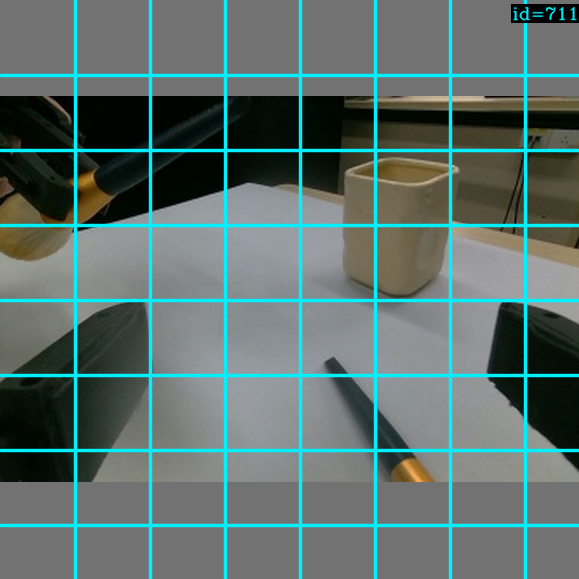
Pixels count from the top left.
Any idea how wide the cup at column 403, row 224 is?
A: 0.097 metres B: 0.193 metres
A: 0.097 metres
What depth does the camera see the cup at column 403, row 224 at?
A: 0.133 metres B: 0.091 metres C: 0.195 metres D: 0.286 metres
D: 0.286 metres
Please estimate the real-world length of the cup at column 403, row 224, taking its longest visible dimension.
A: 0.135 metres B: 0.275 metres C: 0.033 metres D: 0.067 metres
A: 0.135 metres
